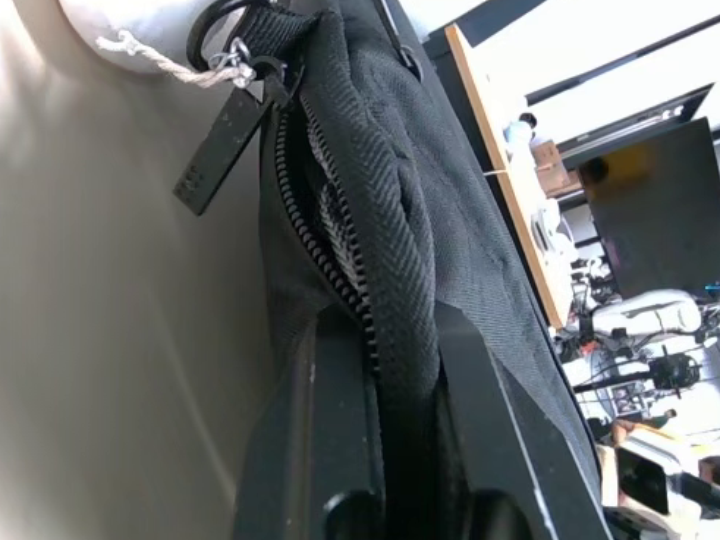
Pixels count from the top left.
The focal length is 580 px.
what's the real distance the surface at (x=406, y=379) to the surface at (x=75, y=147)
(in mm)
119mm

Work out how far the surface at (x=56, y=433) is from the surface at (x=40, y=151). (in mm)
68mm

Compare the depth of the surface at (x=75, y=147) and the surface at (x=137, y=121). Which is farther?
the surface at (x=137, y=121)

